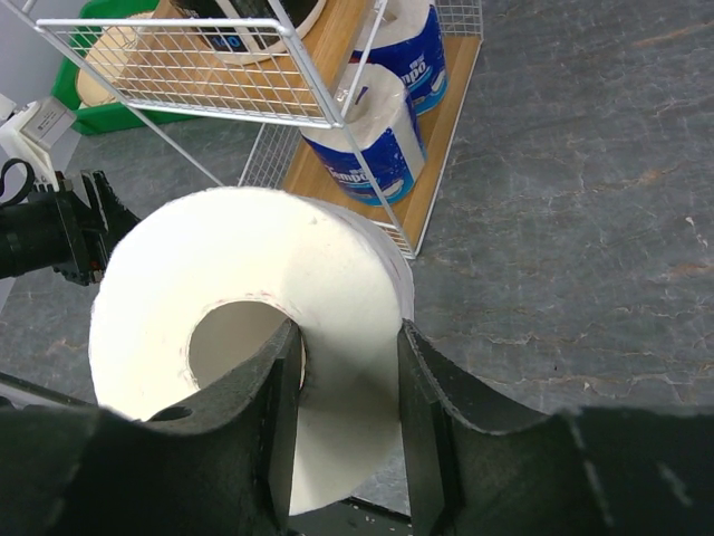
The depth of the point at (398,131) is 407 millimeters.
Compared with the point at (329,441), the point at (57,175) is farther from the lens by 221 millimeters.
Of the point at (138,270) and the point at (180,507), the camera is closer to the point at (180,507).
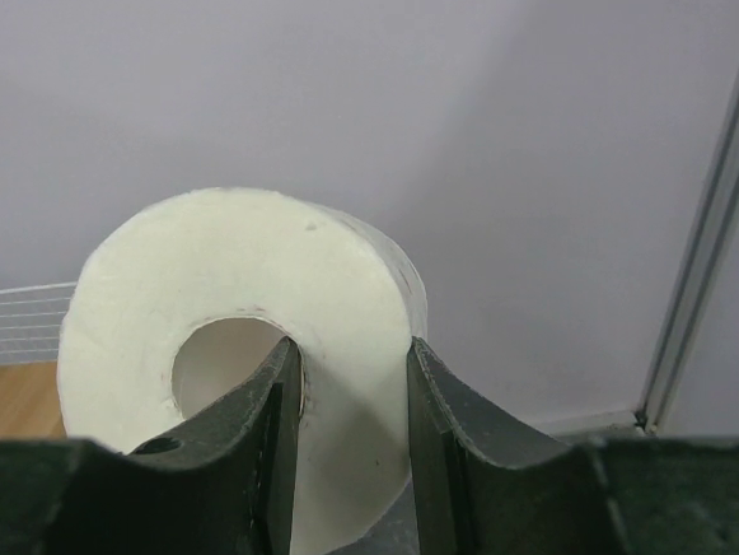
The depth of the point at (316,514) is 139 millimeters.
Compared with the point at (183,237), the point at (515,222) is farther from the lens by 417 millimeters.
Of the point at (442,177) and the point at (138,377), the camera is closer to the point at (138,377).
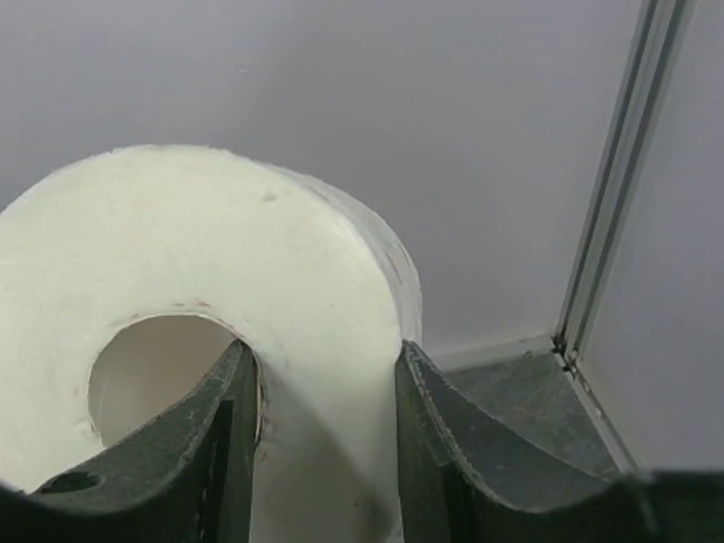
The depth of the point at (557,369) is 796 millimeters.
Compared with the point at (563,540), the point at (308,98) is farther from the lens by 500 millimeters.
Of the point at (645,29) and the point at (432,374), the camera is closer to the point at (432,374).
